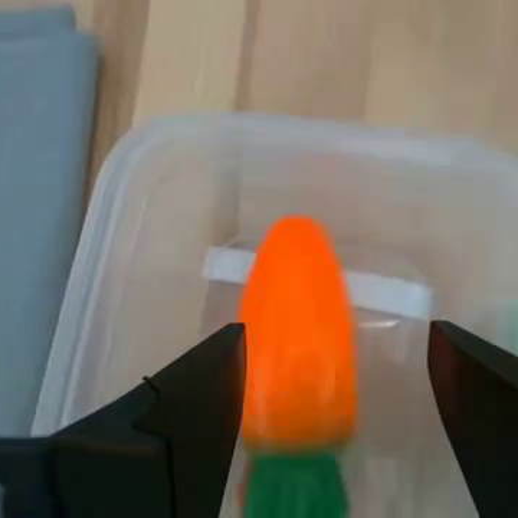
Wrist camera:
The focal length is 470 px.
> Say the depth of the orange carrot seen at (297, 346). I need it in centimetres. Format: JSON
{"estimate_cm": 11.6}
> For alignment with the orange carrot seen at (297, 346), what lateral step should the arm take? I need it in centimetres. Format: JSON Positive means right.
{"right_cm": -0.9}
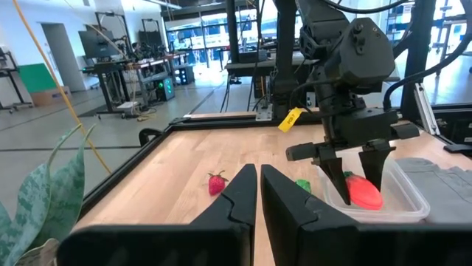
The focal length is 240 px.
> Say the depth of the tub seen at (402, 203). I need it in centimetres. Format: JSON
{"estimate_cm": 36.2}
> For alignment with the tub seen at (402, 203), what lateral step should the arm take? I need it in centimetres. Format: JSON Positive means right.
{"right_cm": 24.1}
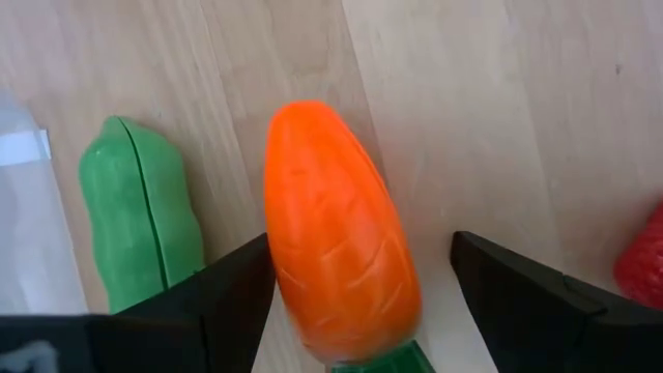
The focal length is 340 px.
> Say the depth of the red berry. I need it in centimetres. Format: JSON
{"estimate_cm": 8.9}
> For alignment with the green pod, what lateral step should the arm take? I need it in centimetres. Format: JSON Use signs: + is right.
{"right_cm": -6.6}
